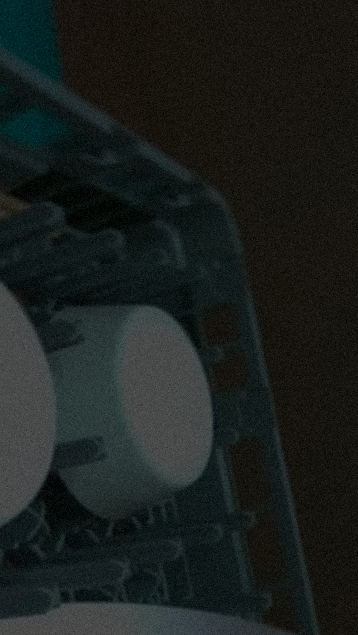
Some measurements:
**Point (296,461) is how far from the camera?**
Roughly 22.7 inches.

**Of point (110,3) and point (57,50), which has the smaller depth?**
Point (57,50).

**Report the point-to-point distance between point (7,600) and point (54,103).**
Roughly 8.5 inches.

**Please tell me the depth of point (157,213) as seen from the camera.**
Roughly 19.7 inches.

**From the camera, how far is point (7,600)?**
Roughly 9.8 inches.

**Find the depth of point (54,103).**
Roughly 13.5 inches.

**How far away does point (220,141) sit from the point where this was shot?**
Roughly 26.4 inches.

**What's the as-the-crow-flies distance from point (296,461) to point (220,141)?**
Roughly 11.4 inches.

